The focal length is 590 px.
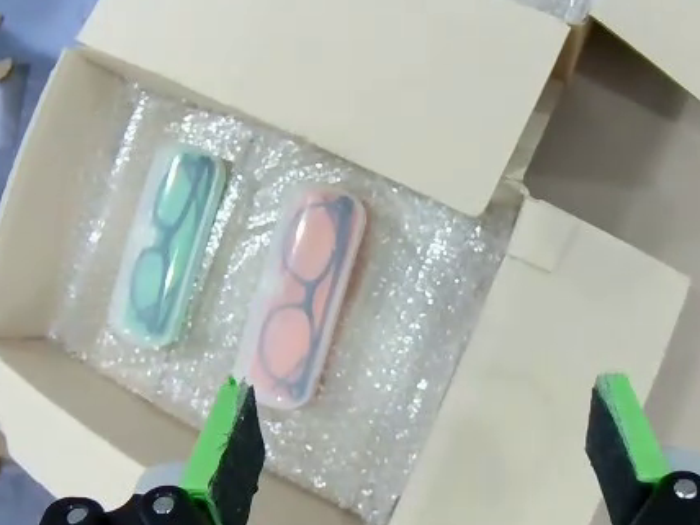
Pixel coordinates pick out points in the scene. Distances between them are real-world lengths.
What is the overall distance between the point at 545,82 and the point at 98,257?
39.6 centimetres

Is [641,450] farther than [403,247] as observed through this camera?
No

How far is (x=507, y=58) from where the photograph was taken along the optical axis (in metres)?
0.32

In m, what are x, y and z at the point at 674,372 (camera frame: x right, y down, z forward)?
(0.226, 0.080, 0.368)

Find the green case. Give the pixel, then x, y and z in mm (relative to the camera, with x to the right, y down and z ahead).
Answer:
(169, 246), at (-148, -12, 469)

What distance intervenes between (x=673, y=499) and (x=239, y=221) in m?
0.41

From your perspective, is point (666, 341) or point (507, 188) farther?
point (507, 188)

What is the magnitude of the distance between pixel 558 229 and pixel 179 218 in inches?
11.55

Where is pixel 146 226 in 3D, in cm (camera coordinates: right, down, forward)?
(-17.4, -2.9, 48.5)

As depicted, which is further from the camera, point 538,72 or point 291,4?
point 291,4

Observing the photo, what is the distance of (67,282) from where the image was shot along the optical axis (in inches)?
20.00

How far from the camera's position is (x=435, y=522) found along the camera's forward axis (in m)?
0.31

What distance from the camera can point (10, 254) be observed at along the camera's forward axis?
1.441 feet

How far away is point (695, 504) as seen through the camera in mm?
87

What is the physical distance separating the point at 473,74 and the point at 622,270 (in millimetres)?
143

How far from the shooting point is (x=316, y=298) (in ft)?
1.44

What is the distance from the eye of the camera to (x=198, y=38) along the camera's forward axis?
37.8 centimetres

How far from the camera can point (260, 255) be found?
0.46 metres
